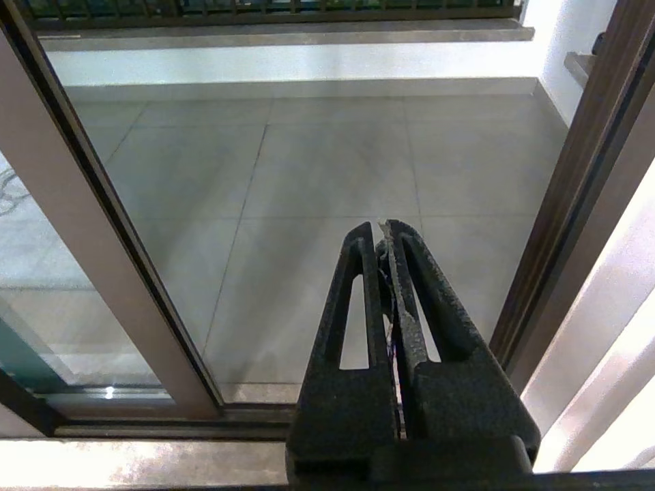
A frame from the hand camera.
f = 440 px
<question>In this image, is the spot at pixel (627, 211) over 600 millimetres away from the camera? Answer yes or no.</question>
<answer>No</answer>
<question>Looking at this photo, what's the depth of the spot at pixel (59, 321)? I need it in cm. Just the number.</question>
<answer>81.4</answer>
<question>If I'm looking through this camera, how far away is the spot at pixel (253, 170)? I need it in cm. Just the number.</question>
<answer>164.2</answer>
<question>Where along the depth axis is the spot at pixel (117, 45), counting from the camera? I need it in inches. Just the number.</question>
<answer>76.5</answer>
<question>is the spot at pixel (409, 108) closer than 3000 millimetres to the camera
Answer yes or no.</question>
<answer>Yes</answer>
